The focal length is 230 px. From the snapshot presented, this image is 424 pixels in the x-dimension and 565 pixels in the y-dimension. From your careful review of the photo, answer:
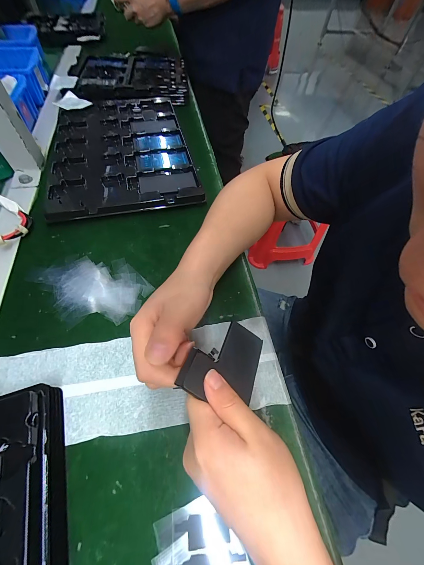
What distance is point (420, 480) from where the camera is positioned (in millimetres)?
183

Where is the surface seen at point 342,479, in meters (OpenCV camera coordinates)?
(0.206, 0.310, 0.364)

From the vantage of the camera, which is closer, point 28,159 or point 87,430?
point 87,430

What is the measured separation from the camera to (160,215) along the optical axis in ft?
1.13

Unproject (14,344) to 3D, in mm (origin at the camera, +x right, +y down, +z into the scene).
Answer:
(-208, 65, 245)

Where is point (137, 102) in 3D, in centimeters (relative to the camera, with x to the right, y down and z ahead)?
(-15.4, -37.3, 48.1)

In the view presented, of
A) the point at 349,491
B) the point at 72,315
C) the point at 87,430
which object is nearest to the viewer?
the point at 87,430

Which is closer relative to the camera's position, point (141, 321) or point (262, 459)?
point (262, 459)

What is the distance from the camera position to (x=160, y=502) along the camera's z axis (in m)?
0.19

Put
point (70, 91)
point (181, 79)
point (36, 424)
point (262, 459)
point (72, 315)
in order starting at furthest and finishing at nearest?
point (181, 79)
point (70, 91)
point (72, 315)
point (36, 424)
point (262, 459)

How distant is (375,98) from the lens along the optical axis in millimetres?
2048

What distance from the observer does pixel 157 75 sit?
549 mm

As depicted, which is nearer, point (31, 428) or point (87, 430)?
point (31, 428)

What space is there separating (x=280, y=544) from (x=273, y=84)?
9.243ft

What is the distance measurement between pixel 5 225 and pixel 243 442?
0.41 m

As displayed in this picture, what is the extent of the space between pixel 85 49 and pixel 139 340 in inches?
37.31

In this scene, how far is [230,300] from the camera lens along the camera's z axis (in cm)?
28.5

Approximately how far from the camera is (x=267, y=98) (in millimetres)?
2011

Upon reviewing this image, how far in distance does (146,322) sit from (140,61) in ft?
2.40

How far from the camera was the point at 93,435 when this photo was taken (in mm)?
208

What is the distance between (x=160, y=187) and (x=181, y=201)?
0.145ft

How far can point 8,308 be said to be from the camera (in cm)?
26.7

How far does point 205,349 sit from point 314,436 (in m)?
0.29
